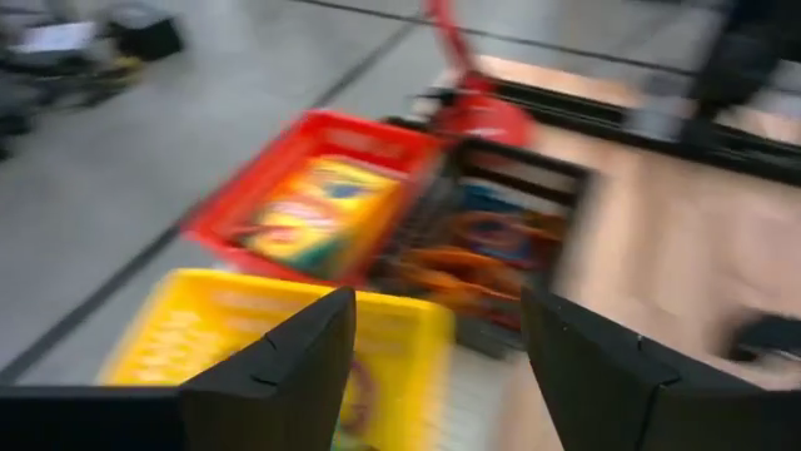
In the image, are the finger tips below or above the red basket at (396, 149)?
below
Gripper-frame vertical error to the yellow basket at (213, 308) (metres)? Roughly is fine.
down by 0.07m
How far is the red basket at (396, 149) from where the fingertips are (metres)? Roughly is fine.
roughly 0.23m
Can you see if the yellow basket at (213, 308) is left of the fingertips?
yes
